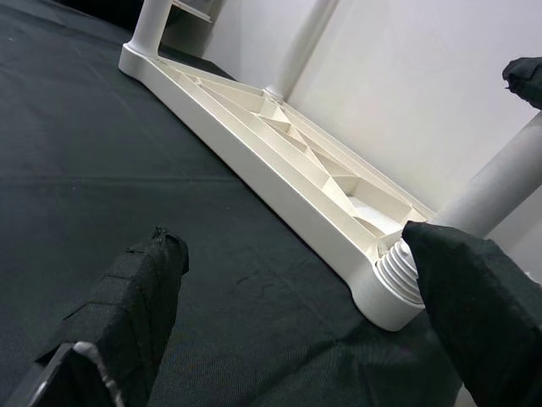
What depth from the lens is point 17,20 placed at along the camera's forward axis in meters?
0.479

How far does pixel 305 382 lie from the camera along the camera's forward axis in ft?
0.693

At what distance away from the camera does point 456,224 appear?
0.882ft

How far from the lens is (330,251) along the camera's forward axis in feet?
1.132

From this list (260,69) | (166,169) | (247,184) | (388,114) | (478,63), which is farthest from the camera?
(260,69)

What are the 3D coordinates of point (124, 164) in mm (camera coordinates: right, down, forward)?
(-140, -34, 318)

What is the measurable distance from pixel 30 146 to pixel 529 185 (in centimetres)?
37.6

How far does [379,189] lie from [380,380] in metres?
0.374

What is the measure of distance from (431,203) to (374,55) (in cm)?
32.3

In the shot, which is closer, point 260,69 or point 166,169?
point 166,169

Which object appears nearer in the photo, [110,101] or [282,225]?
[282,225]

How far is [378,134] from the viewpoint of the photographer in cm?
70.7

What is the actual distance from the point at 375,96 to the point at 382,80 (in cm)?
3.2

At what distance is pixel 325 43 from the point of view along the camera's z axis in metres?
0.772

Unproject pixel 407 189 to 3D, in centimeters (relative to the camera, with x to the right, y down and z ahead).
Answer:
(25.6, -2.3, 67.3)

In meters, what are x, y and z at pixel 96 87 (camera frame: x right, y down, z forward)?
(-0.227, -0.143, 0.432)

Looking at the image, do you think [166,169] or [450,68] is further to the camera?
[450,68]

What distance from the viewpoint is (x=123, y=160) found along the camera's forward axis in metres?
0.322

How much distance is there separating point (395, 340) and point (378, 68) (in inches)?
22.76

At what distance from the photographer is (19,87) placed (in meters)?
0.334

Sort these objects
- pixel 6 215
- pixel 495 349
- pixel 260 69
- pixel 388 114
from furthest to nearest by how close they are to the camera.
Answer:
pixel 260 69 > pixel 388 114 > pixel 6 215 > pixel 495 349

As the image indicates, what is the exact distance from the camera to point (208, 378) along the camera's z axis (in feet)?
0.599

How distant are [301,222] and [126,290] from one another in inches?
11.98
